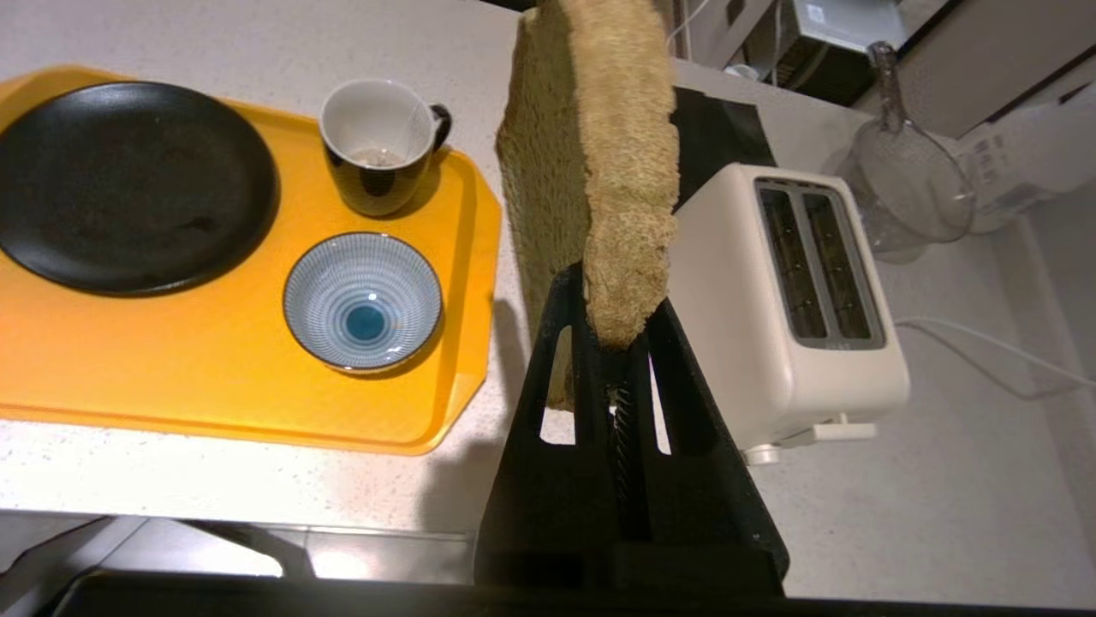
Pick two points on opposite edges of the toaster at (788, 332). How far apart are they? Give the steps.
Real size ≈ 22.6 cm
Endpoints: (734, 164), (823, 441)
Size in the image = √((823 - 734)² + (441 - 164)²) = 291 px
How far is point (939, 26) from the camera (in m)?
1.203
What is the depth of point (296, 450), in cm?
40.4
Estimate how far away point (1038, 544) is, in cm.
59.3
